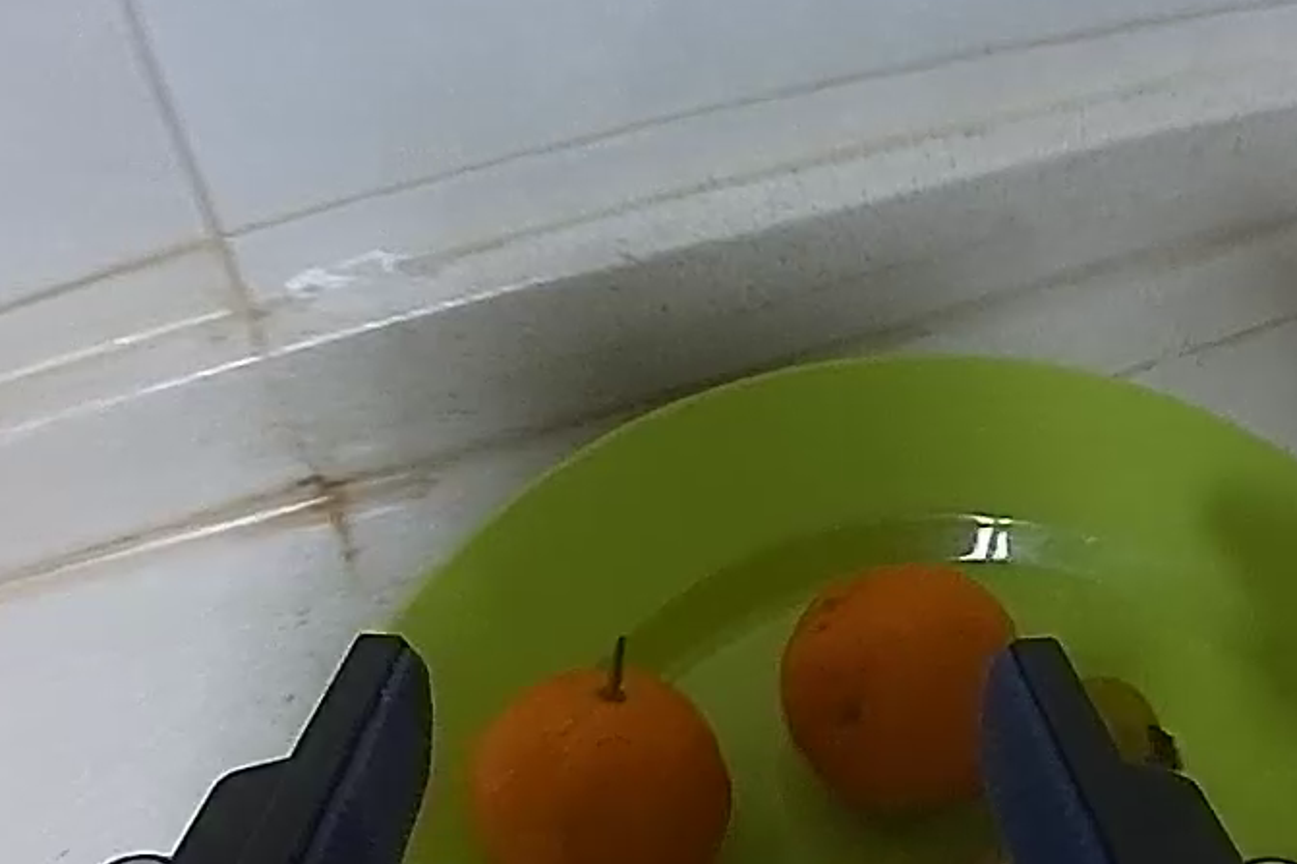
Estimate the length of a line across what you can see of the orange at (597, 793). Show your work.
True size ≈ 3.9 cm
Opposite edges: (468, 793), (731, 793)
Size in pixels = 731 − 468 = 263 px
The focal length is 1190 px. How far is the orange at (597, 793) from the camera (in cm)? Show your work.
Distance = focal length × true size / size in pixels = 1190 × 3.9 / 263 = 17.6 cm
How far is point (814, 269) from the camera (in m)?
0.247
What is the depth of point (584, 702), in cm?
17.0
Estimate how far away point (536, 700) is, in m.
0.172
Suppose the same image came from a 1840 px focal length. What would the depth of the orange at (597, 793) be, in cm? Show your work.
Distance = focal length × true size / size in pixels = 1840 × 3.9 / 263 = 27.3 cm
